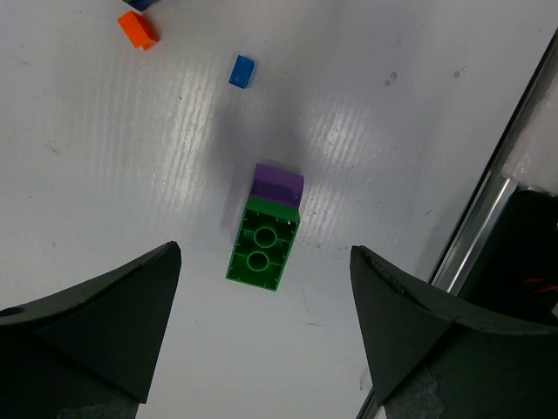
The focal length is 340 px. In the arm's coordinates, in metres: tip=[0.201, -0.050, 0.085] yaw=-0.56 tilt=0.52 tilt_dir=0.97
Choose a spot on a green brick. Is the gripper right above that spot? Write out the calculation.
Green brick: at (266, 235)
Going straight down, the gripper lands at: (266, 214)
Offset right in the image ~ -0.001 m
Offset up in the image ~ -0.014 m
Image right, in the arm's axes = (cos(yaw), sin(yaw)) = (cos(-0.56), sin(-0.56)) = (0.847, -0.531)
Image up, in the arm's axes = (-sin(yaw), cos(yaw)) = (0.531, 0.847)
Move = offset right * image right + offset up * image up = -0.001 * (0.847, -0.531) + (-0.014) * (0.531, 0.847) = (-0.008, -0.011) m
New position = tip + move = (0.201, -0.050) + (-0.008, -0.011) = (0.193, -0.061) m
Distance to move = sqrt((-0.008)**2 + (-0.011)**2) = 0.014 m
Lined up (within 0.02 m)? 0.014 < 0.02, so yes
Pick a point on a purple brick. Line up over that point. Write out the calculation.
Purple brick: at (275, 185)
Going straight down, the gripper lands at: (266, 214)
Offset right in the image ~ 0.005 m
Offset up in the image ~ 0.010 m
Image right, in the arm's axes = (cos(yaw), sin(yaw)) = (cos(-0.56), sin(-0.56)) = (0.847, -0.531)
Image up, in the arm's axes = (-sin(yaw), cos(yaw)) = (0.531, 0.847)
Move = offset right * image right + offset up * image up = 0.005 * (0.847, -0.531) + 0.010 * (0.531, 0.847) = (0.010, 0.006) m
New position = tip + move = (0.201, -0.050) + (0.010, 0.006) = (0.211, -0.044) m
Distance to move = sqrt(0.010**2 + 0.006**2) = 0.012 m
Lined up to begin with (within 0.02 m)? 0.012 < 0.02, so yes
